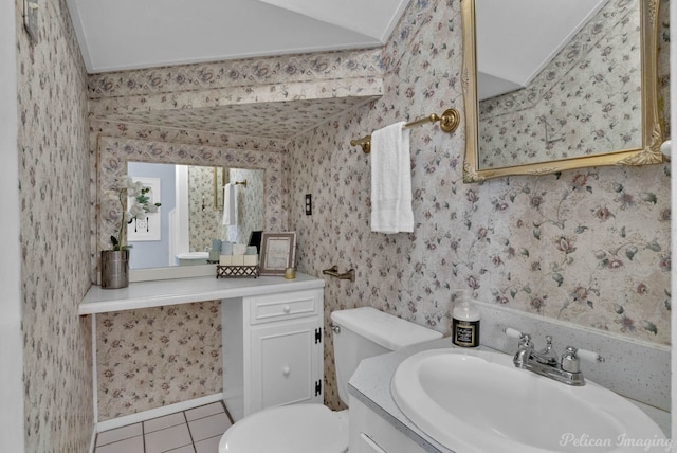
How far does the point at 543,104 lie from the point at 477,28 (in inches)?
15.4

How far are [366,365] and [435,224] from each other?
2.07ft

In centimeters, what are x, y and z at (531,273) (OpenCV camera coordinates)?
(59, 14, 109)

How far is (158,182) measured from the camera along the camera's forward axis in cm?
225

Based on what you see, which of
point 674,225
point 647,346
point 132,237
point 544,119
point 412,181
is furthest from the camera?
point 132,237

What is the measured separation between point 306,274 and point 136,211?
3.59 ft

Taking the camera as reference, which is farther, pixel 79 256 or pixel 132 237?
pixel 132 237

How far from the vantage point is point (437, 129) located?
1.40 m

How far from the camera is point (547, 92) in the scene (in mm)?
1015

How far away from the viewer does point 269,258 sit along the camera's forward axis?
7.91 ft

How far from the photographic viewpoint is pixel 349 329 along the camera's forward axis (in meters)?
1.54

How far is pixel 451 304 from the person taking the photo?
1.36 metres

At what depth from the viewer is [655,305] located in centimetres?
83

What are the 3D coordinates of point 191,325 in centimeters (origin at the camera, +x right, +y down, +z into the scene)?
(-98, 66, 238)

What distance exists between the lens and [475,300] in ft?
4.14

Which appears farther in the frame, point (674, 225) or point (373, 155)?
point (373, 155)

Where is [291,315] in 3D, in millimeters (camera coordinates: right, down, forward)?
(-275, 522, 2080)

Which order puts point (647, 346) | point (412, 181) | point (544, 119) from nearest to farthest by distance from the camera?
1. point (647, 346)
2. point (544, 119)
3. point (412, 181)

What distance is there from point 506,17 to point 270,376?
1963 millimetres

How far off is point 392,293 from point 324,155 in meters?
0.99

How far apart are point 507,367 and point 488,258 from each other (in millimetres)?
369

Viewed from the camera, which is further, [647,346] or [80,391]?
[80,391]

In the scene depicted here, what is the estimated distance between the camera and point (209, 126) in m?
2.25
